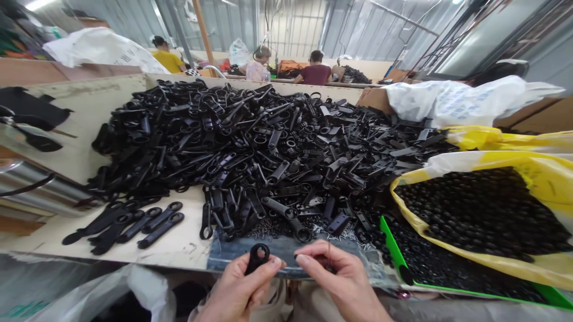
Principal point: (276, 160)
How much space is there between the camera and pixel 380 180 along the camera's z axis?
341 millimetres

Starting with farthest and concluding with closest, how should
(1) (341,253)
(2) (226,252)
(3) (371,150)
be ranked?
1. (3) (371,150)
2. (2) (226,252)
3. (1) (341,253)

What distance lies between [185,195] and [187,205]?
0.144 ft

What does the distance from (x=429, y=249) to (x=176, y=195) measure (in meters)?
0.612

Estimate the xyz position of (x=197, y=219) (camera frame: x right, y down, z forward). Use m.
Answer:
(-0.191, 0.191, 0.342)

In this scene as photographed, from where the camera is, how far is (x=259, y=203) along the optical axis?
32.5 cm

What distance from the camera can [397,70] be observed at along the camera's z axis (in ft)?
7.170

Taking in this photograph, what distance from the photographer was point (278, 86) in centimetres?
48.0

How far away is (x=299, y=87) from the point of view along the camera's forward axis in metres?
0.479

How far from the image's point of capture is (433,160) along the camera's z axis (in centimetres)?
32.3

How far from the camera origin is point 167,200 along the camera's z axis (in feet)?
1.254

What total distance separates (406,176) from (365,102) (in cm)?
37.4

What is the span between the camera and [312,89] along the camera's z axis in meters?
0.474

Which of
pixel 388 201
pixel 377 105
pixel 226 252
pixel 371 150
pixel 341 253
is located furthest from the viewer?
pixel 377 105

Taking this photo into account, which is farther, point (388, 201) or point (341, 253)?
point (388, 201)

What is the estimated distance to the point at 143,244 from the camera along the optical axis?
28.1cm

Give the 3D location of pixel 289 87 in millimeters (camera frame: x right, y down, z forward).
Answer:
(47, -328, 478)

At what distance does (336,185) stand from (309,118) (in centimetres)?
27.1

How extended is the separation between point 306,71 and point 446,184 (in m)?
2.185

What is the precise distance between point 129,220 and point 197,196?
0.463 feet

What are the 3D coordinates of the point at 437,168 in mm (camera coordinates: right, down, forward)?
(352, 23, 307)

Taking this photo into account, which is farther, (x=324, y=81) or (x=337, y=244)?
(x=324, y=81)

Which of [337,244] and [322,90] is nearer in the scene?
[337,244]
